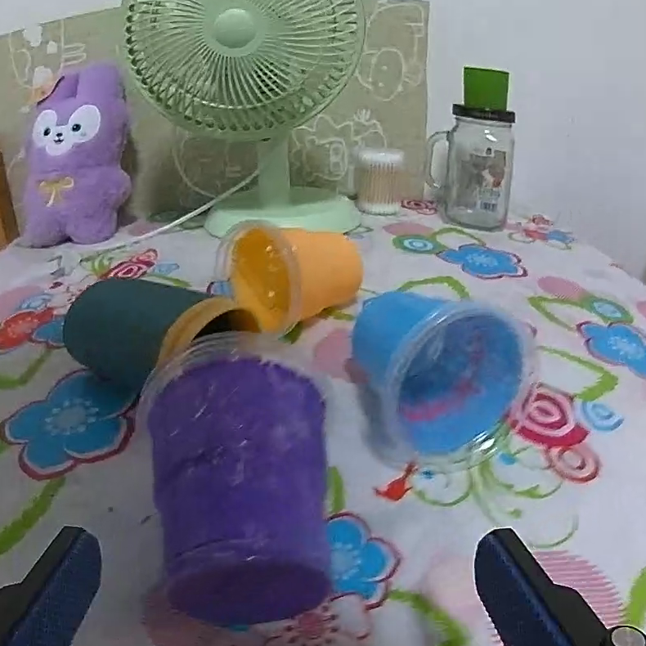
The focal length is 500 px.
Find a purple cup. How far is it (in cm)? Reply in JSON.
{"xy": [239, 474], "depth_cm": 14.6}
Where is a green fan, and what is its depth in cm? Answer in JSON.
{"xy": [243, 57], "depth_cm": 34.9}
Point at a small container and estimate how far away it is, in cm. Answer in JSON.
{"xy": [378, 180], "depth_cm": 55.1}
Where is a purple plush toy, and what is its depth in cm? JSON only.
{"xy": [79, 155], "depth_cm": 48.6}
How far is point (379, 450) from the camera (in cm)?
23.6
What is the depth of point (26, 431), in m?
0.257
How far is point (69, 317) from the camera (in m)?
0.276
